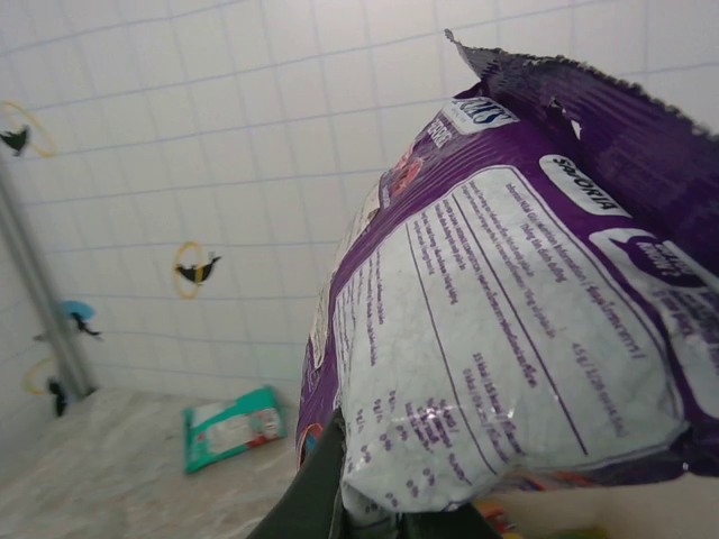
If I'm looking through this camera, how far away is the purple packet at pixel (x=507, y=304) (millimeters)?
67 millimeters.
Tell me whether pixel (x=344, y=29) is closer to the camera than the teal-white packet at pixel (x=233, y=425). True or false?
True.
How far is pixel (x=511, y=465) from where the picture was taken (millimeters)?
58 millimeters.
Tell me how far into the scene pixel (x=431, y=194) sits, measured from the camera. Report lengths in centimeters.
9.5 centimeters.
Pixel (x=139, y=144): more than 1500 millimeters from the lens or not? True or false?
False.
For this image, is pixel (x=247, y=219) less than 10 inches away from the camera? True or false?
False.
